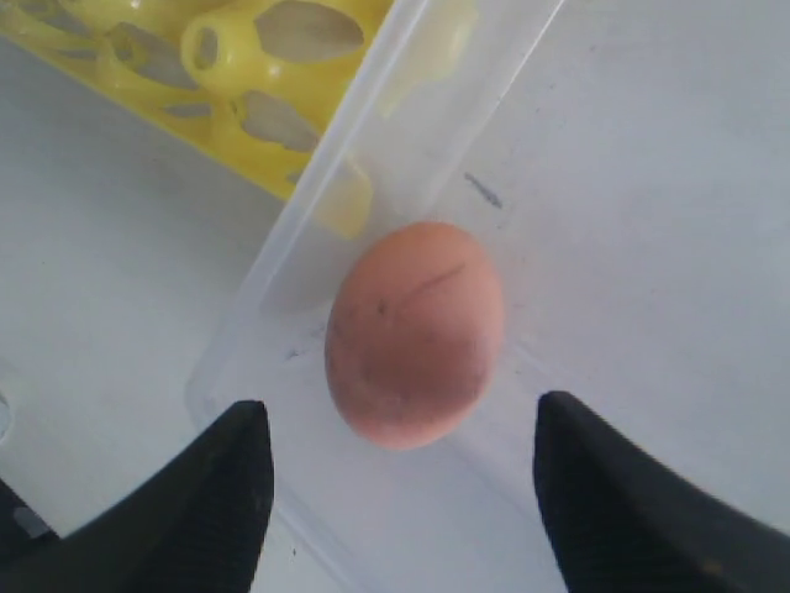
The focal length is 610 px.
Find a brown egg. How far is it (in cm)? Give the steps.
Position in the image: (415, 332)
Edge pixels: (378, 443), (450, 226)
Span in pixels = √((450 − 378)² + (443 − 226)²) = 229 px
Real span ≈ 5.6 cm
Depth = focal length × real span / span in pixels = 610 × 5.6 / 229 = 14.9 cm
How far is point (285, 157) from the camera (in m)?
0.175
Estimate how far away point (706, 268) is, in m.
0.153
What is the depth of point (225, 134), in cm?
17.3
